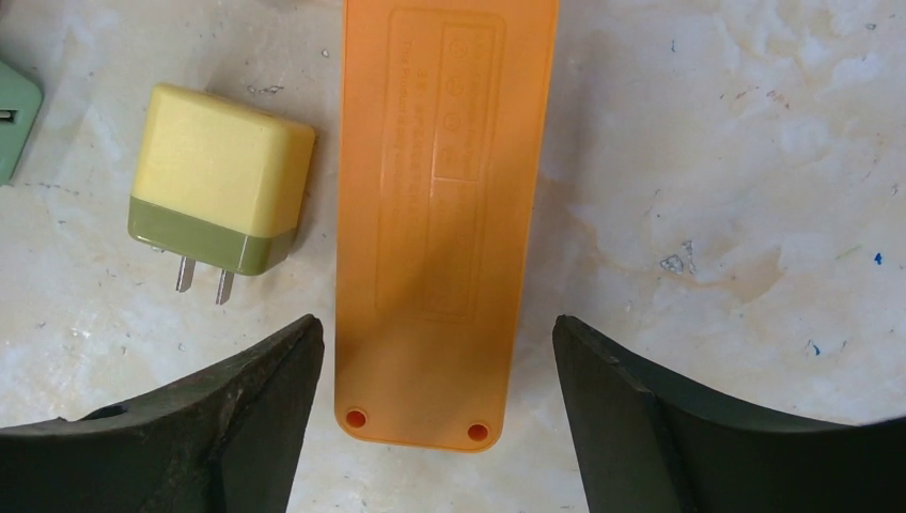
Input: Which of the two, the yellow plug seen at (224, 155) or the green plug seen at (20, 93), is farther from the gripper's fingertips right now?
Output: the green plug
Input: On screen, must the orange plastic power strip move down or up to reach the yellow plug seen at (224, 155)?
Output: down
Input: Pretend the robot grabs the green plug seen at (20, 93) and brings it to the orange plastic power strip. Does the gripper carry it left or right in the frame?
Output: right
